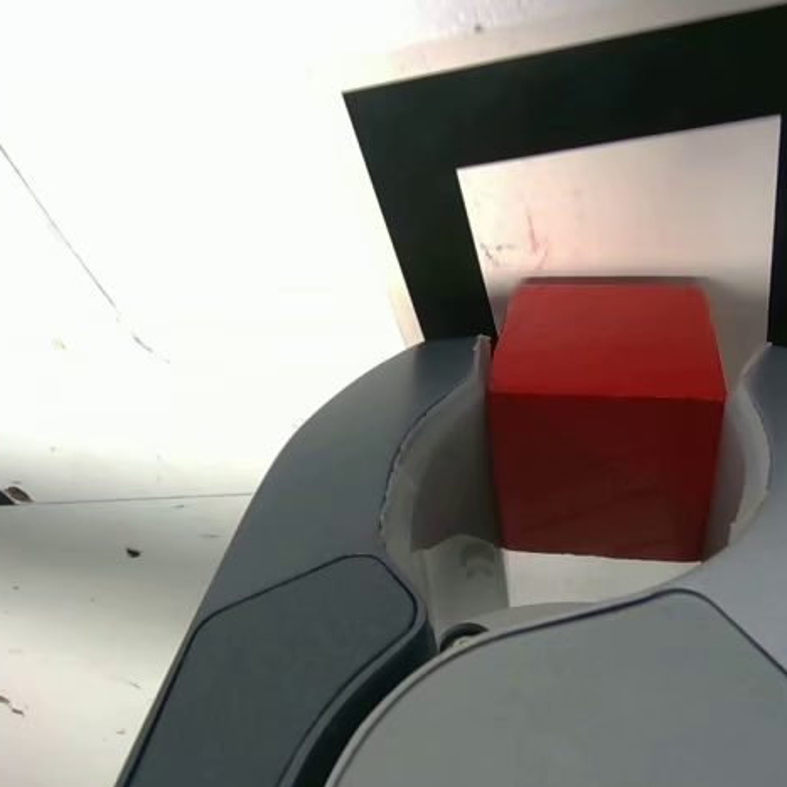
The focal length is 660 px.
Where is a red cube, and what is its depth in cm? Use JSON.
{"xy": [604, 388], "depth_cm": 10.7}
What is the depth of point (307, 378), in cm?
17.5
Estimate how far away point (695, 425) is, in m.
0.106
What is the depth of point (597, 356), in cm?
11.5
